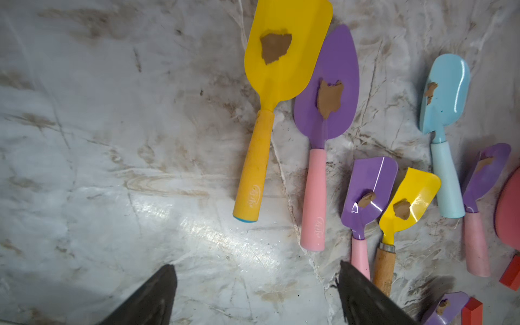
How far is the fingertip position from the yellow trowel in centimetres? -> 17.3
